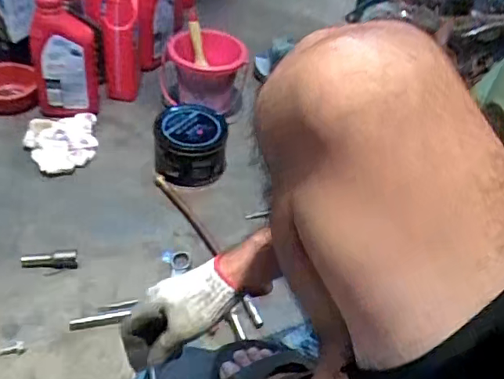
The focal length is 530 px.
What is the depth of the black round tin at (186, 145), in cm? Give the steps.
Endpoints: (190, 104), (190, 187)
True span ~ 14.9 cm
Apparent span = 187 - 104 = 83 px
Depth = focal length * true span / apparent span = 530 * 14.9 / 83 = 95.1 cm
